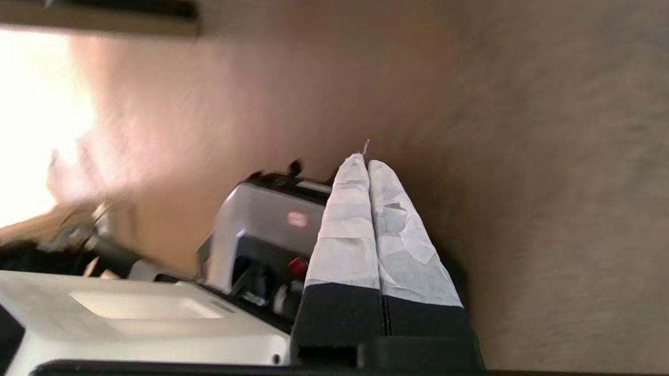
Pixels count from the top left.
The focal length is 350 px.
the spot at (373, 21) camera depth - 0.639 m
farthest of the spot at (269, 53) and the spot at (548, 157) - the spot at (269, 53)
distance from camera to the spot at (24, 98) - 1.400 m
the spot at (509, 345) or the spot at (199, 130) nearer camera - the spot at (509, 345)
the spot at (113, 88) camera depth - 1.084 m
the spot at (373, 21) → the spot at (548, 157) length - 0.385 m
